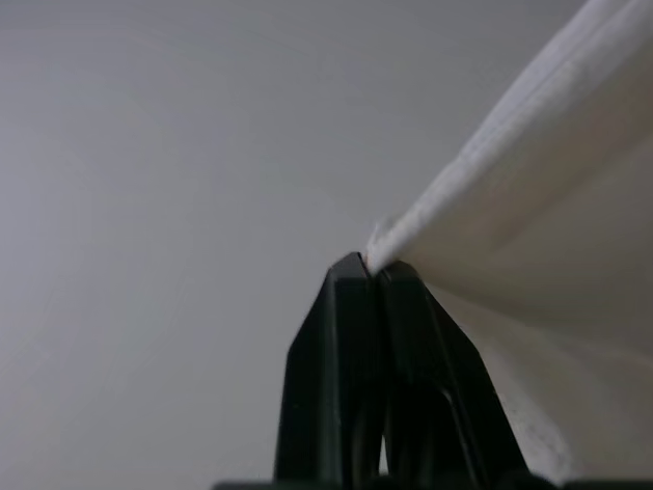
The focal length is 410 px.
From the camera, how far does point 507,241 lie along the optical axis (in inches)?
3.75

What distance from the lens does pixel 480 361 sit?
2.59 inches

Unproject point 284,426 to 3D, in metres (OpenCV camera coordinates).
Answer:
(-0.006, 0.026, 0.059)

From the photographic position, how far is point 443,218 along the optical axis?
8.1cm

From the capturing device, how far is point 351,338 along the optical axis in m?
0.066

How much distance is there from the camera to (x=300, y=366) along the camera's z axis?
0.214 feet

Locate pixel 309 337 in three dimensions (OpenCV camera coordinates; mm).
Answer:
(-3, 16, 70)

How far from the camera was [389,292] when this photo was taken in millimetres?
75

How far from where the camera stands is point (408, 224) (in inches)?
3.19

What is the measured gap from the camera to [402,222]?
82mm

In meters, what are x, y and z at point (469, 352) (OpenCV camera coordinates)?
(0.023, 0.017, 0.066)

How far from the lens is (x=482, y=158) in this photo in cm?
7.6
